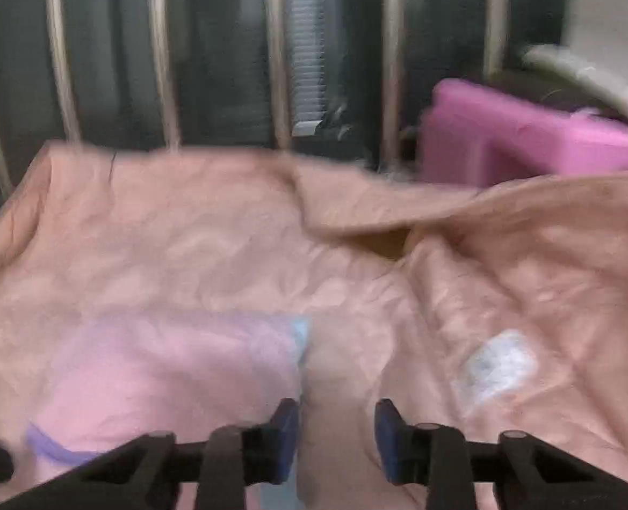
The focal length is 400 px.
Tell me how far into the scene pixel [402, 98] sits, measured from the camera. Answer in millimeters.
461 millimeters

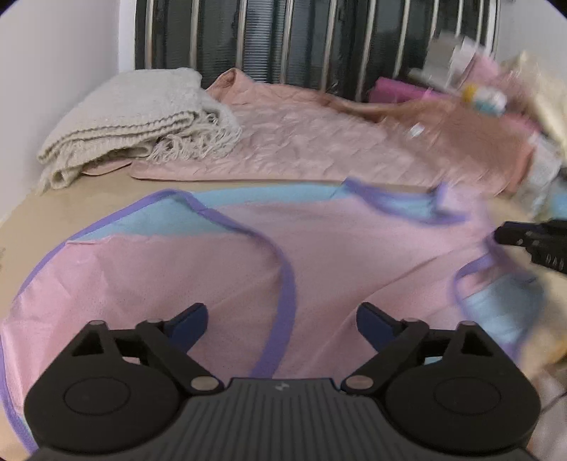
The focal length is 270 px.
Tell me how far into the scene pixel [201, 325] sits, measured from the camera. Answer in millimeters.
125 millimeters

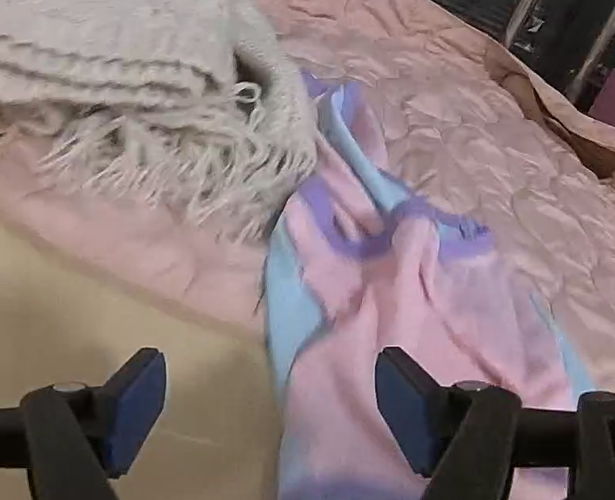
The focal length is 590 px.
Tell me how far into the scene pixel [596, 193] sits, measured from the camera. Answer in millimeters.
537 millimeters

